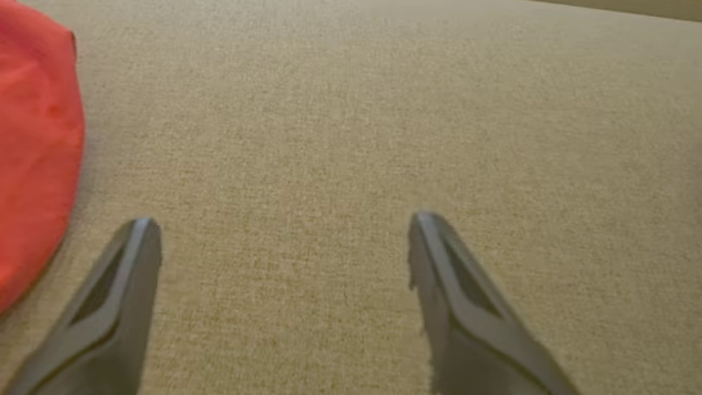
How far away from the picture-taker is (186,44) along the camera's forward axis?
1.103 feet

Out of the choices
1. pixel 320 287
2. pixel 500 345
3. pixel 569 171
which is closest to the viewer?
pixel 500 345

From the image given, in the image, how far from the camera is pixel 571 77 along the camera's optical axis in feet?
1.176

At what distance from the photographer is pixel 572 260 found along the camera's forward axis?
0.252 metres

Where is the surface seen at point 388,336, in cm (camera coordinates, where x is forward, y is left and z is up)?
(21.5, -1.1, -4.5)

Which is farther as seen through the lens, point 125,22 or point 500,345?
point 125,22

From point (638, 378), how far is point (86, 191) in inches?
8.13

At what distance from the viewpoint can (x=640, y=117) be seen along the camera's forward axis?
1.098 ft

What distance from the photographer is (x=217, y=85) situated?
306 millimetres

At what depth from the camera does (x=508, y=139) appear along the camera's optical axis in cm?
30.2

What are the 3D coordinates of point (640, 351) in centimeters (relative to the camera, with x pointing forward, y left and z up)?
(22.7, -9.6, -5.1)

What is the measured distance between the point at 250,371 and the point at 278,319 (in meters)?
0.021

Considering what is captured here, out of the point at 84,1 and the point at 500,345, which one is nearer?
the point at 500,345

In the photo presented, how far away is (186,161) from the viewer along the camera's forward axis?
259 millimetres

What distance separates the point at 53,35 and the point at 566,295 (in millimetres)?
222

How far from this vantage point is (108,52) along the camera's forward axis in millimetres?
322

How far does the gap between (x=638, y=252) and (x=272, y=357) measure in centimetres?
14.9

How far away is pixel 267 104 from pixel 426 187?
0.086m

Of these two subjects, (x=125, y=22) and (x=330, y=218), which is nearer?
(x=330, y=218)

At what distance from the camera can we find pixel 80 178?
244 mm

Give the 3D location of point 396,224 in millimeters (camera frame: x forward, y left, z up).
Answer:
(252, -16, -10)

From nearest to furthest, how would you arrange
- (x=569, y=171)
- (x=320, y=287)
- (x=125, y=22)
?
(x=320, y=287)
(x=569, y=171)
(x=125, y=22)

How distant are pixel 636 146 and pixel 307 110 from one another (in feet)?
0.518
